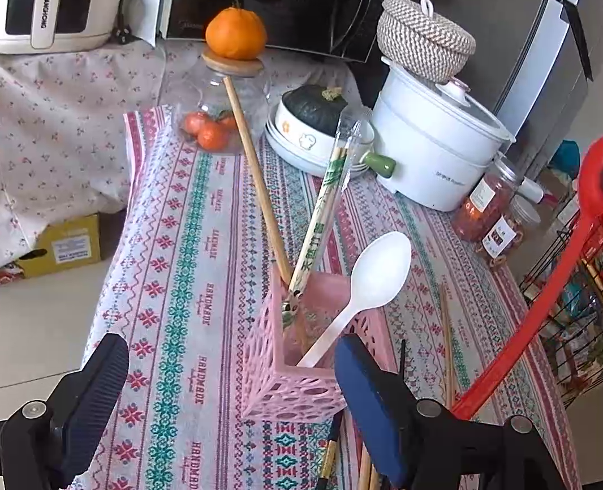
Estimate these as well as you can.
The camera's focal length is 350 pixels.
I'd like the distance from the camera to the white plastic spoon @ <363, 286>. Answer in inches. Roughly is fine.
9
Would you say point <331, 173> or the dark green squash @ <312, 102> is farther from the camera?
dark green squash @ <312, 102>
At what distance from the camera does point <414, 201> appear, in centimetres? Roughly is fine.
55
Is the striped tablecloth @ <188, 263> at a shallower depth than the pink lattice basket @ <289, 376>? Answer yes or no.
no
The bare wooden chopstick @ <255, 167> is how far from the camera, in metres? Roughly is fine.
0.19
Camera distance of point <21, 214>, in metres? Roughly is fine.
0.42
